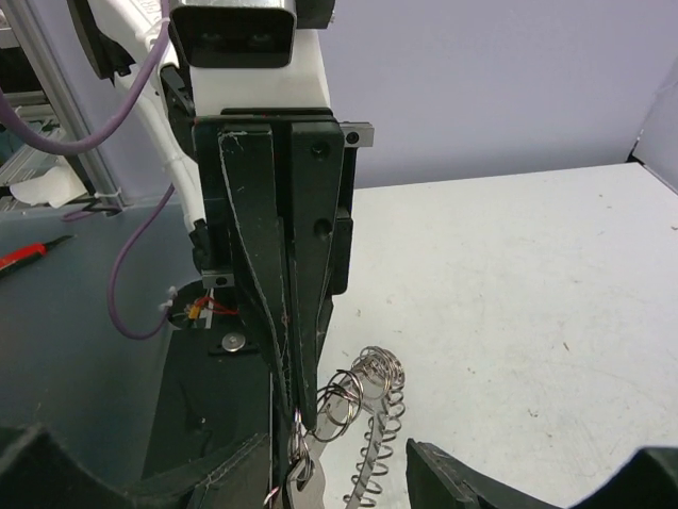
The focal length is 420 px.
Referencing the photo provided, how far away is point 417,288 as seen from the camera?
591mm

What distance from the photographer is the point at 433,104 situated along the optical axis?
764 millimetres

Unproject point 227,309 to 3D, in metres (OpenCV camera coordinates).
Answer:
(-0.151, 0.074, 0.567)

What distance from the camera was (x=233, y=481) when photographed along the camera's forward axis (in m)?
0.091

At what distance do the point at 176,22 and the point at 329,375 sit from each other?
1.406 ft

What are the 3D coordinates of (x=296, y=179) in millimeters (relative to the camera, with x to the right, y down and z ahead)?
(-17, -30, 165)

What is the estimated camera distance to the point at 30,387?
0.511m

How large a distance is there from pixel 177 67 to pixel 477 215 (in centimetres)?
53.2

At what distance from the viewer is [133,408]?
48.1 centimetres

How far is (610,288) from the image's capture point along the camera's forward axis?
0.565m

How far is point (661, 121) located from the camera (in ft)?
2.629

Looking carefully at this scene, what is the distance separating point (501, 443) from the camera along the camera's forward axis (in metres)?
0.429

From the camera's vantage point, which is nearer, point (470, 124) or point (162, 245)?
point (162, 245)

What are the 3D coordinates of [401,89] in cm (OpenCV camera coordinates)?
(11.1, -29.1, 73.9)

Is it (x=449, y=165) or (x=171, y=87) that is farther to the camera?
(x=449, y=165)

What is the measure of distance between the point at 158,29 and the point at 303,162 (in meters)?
0.266

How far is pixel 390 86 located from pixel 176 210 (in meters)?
0.443

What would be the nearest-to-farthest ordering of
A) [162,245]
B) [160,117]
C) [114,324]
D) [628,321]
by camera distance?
1. [160,117]
2. [628,321]
3. [114,324]
4. [162,245]

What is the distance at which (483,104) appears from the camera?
773 mm

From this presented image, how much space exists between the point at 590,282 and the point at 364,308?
12.33 inches

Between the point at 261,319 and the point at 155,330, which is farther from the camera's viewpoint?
the point at 155,330

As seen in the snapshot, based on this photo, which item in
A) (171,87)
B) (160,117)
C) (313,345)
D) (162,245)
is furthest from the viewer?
(162,245)

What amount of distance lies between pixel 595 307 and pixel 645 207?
26.3cm
